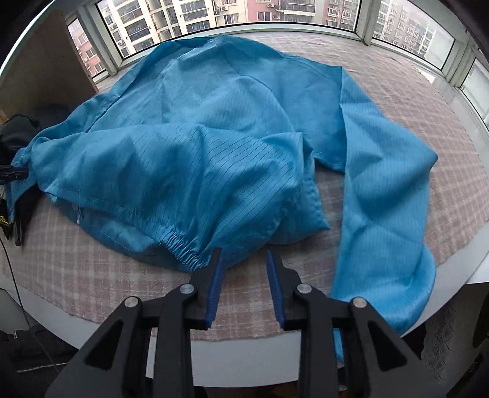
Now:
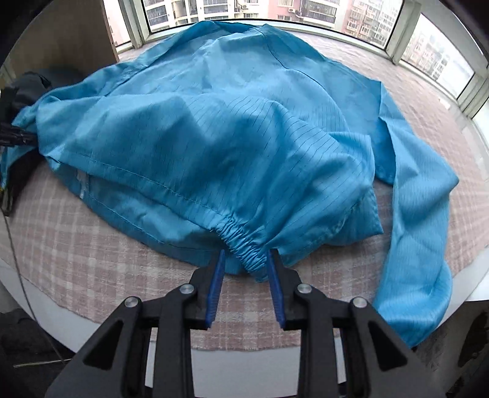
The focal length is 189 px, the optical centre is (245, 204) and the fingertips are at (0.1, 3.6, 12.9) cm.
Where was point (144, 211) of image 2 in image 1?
[119, 230]
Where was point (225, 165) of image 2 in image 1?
[164, 189]
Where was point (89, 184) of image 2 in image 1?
[82, 212]
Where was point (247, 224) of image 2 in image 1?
[185, 236]
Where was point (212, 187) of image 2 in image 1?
[159, 208]
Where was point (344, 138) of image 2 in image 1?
[277, 140]
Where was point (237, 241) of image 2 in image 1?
[180, 250]
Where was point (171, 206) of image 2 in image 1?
[136, 226]
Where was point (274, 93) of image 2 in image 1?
[222, 106]
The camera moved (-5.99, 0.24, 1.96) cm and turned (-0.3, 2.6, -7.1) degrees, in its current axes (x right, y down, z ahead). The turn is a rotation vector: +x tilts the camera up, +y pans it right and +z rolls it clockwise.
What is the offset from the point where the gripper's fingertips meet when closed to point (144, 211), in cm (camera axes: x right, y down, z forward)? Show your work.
In image 1: (119, 230)
Lens distortion: too large to triangulate
Depth by eye ≈ 16.0 cm
Right of the camera ≈ -9.6 cm
Down from the camera ≈ 0.6 cm
Offset = (right, down, depth) - fingertips = (-9.6, 0.6, 16.0) - (0.1, 3.6, 12.9) = (-9.7, -3.0, 3.1) cm
Would closing now pinch that exact spot? no
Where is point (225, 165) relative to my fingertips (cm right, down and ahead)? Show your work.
In image 1: (164, 189)
Lens distortion: small
Without the rotation = (164, 189) rotated by (0.3, -2.6, 7.1) degrees = (156, 177)
Shift in x = 156 - 225 = -69 px
Pixels from centre = 156 - 245 = -89 px
Depth = (focal length × move right - pixels from centre × move ahead) / shift = (189 × (-5.99) - (-89) × 1.96) / (-69) = (-1132.11 - (-174.44)) / (-69) = -957.67 / (-69) = 13.9 cm
Right of the camera = (x - centre x) × depth / focal length = (225 - 245) × 13.9 / 189 = -1.5 cm
Down from the camera = (y - centre y) × depth / focal length = (165 - 204) × 13.9 / 189 = -2.9 cm
Offset = (right, down, depth) - fingertips = (-1.5, -2.9, 13.9) - (0.1, 3.6, 12.9) = (-1.6, -6.5, 1.0) cm
Would closing now pinch that exact spot? no
